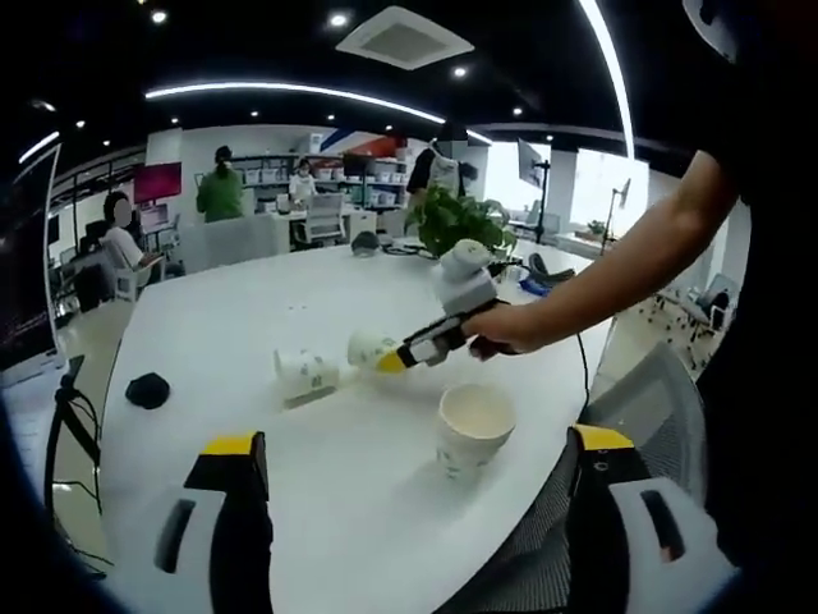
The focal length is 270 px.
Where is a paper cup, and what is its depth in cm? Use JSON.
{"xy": [307, 372], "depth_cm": 32.7}
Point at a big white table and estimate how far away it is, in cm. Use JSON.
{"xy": [242, 346], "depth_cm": 44.1}
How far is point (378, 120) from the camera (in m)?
5.037
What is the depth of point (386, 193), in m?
5.968
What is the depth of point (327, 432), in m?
0.298
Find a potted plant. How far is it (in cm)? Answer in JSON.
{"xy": [456, 220], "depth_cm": 81.4}
